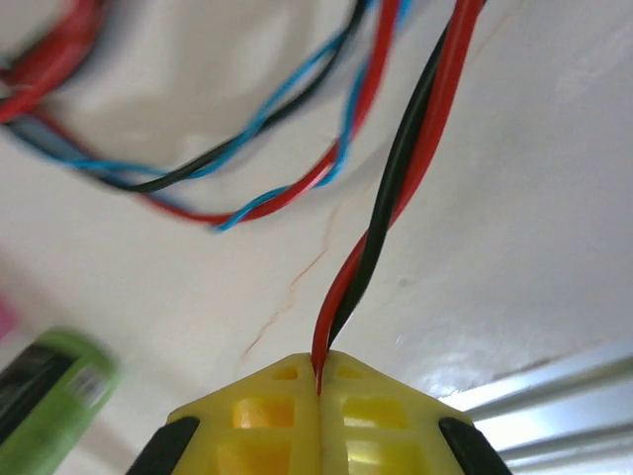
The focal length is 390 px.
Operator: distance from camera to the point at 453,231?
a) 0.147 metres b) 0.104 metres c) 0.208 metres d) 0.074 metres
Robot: b
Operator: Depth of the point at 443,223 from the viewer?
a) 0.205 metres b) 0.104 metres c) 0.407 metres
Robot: b
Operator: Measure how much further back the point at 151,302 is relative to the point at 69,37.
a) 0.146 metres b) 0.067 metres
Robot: b
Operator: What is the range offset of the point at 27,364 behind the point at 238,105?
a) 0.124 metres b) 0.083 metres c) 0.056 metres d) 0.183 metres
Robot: b
